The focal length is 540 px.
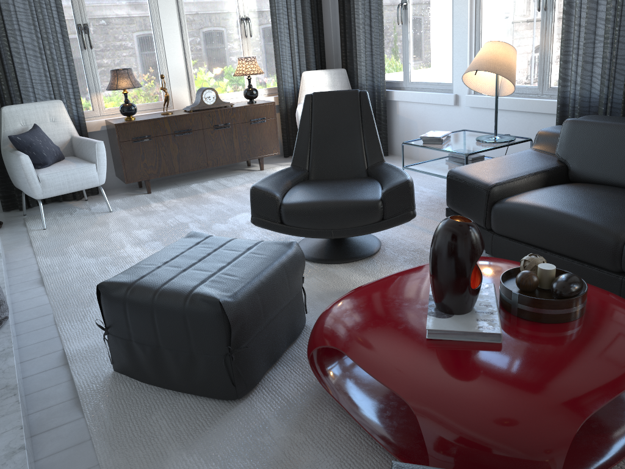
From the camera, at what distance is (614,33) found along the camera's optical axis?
308 cm

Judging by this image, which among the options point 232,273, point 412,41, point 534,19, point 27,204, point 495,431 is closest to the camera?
point 495,431

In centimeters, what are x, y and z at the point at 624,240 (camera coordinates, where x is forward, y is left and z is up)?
(203, -117, -10)

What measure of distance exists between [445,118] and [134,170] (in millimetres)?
2574

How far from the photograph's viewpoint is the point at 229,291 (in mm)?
1750

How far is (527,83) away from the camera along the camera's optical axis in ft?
12.5

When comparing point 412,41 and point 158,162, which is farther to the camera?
point 412,41

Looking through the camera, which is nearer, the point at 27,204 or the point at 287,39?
the point at 27,204

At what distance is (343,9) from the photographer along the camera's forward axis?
5.18 meters

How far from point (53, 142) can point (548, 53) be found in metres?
3.64

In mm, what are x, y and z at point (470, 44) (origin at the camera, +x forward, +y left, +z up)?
(4125, -1204, 1280)

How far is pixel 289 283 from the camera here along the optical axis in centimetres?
201

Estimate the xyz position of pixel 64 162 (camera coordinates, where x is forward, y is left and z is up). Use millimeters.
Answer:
(3962, 1818, 371)

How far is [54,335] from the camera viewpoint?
91.1 inches

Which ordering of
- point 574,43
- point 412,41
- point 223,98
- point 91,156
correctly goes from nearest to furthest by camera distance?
point 574,43 → point 91,156 → point 412,41 → point 223,98

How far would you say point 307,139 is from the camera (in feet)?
10.3

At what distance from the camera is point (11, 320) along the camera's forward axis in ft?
7.43

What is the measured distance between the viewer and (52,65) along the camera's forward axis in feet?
13.6

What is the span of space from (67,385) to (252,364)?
709 mm

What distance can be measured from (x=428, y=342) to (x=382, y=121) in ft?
12.4

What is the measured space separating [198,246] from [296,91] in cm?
342

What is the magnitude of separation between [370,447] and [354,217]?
1.27 meters

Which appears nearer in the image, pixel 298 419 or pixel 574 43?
pixel 298 419
